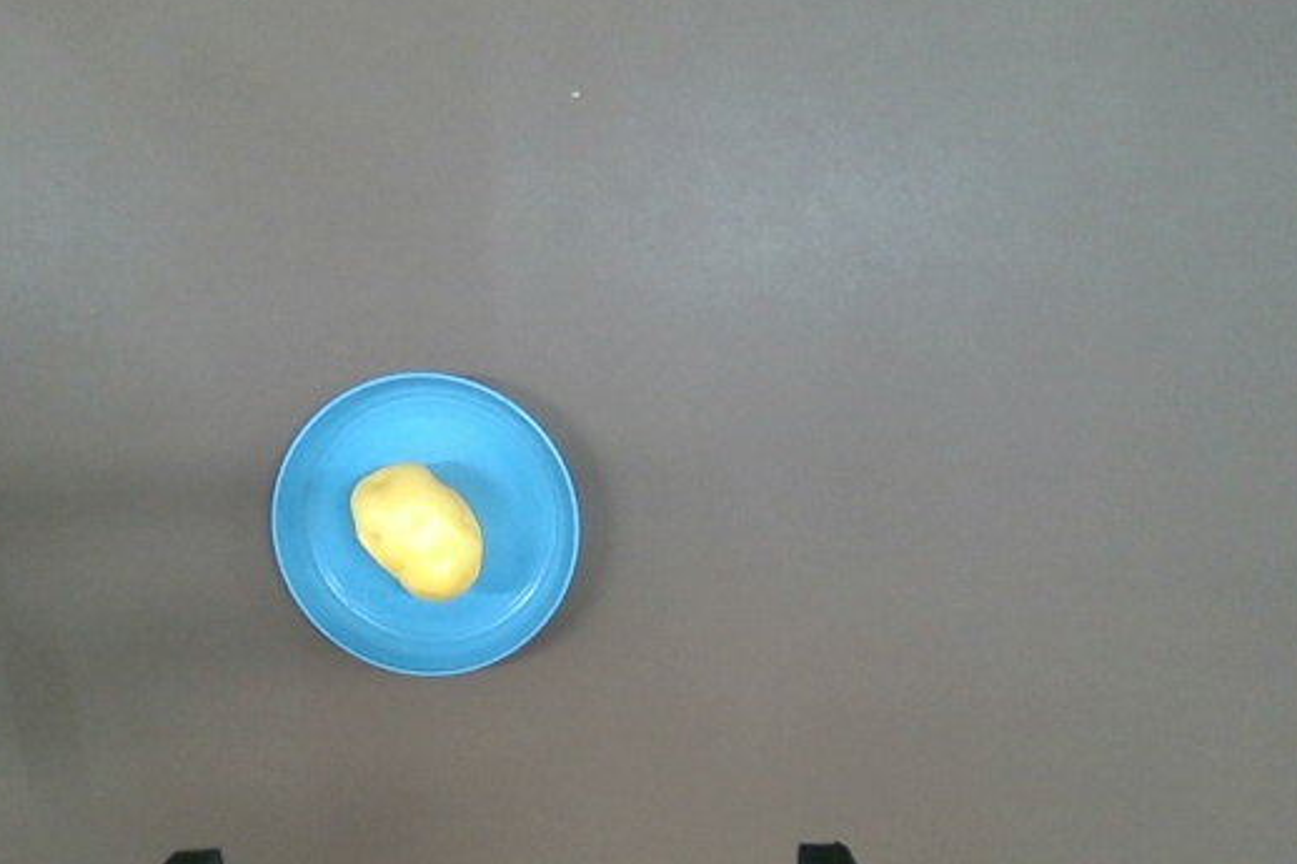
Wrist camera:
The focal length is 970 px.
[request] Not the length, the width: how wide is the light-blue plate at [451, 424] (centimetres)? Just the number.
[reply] 20
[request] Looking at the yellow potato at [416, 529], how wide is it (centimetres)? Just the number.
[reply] 6
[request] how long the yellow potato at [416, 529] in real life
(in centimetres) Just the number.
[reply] 9
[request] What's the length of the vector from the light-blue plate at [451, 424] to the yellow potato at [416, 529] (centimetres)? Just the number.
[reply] 8
